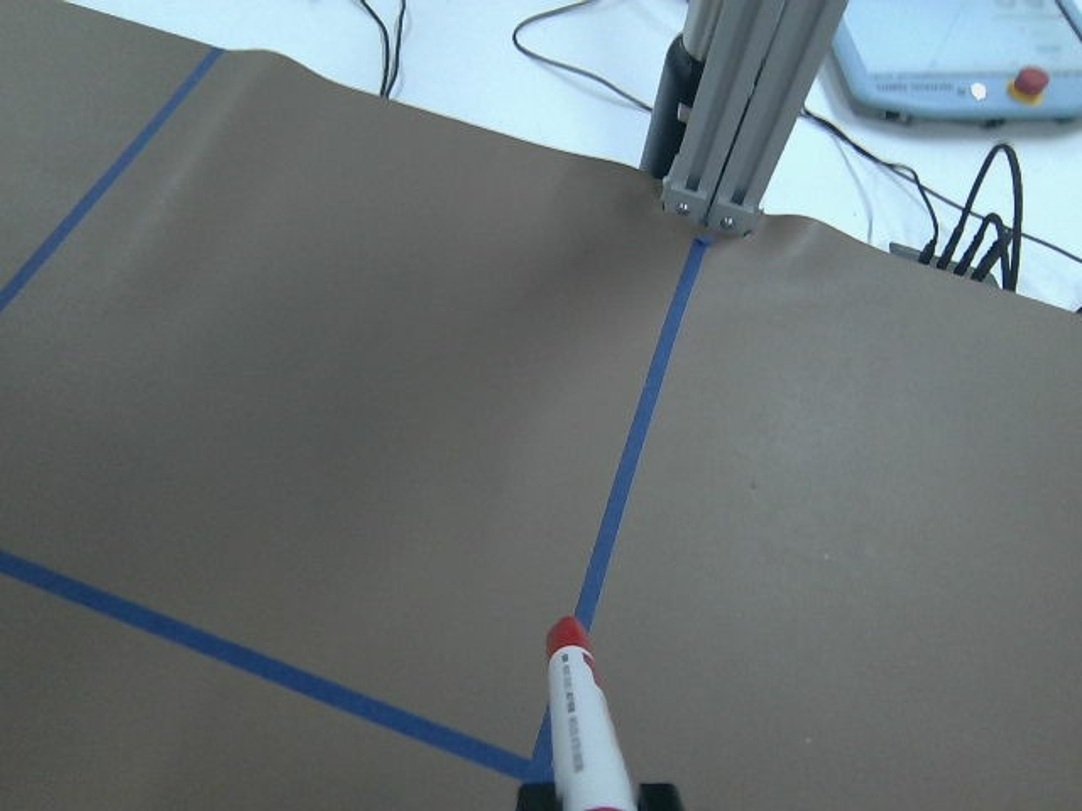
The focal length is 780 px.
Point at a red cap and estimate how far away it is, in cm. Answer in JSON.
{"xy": [568, 632], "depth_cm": 21.7}
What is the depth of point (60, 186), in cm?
53.3
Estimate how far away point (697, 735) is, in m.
0.39
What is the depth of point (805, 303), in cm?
53.5
